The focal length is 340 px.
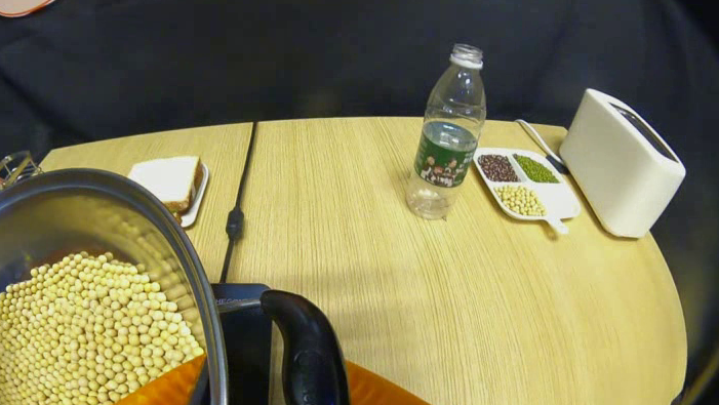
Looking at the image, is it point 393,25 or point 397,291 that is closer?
point 397,291

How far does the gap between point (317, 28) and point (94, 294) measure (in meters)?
0.54

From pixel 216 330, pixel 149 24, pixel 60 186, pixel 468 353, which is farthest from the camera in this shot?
pixel 149 24

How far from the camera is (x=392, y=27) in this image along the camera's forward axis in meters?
0.51

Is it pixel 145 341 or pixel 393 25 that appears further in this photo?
pixel 393 25

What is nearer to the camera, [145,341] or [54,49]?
[145,341]

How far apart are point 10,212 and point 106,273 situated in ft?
0.29

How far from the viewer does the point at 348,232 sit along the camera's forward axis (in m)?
0.40

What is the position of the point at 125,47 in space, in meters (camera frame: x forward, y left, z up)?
(0.420, 0.388, 0.332)

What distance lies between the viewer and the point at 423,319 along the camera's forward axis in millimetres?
316

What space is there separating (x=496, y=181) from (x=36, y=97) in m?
0.90

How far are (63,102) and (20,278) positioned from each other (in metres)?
0.57

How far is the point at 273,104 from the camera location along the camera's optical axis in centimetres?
59.1

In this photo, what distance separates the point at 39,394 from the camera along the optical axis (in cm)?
9.4

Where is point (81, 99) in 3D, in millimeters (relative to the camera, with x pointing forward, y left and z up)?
(467, 544, 258)

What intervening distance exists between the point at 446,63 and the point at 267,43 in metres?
0.34

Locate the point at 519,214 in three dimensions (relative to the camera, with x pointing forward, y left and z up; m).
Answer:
(0.411, -0.220, -0.015)

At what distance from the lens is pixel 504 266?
1.220ft

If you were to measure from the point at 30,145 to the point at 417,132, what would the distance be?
0.89 meters

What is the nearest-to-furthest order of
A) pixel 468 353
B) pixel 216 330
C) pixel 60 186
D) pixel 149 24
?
pixel 216 330 < pixel 60 186 < pixel 468 353 < pixel 149 24

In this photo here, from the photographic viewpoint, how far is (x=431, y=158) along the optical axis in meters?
0.35

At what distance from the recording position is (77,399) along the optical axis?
102mm

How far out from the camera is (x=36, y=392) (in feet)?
0.31
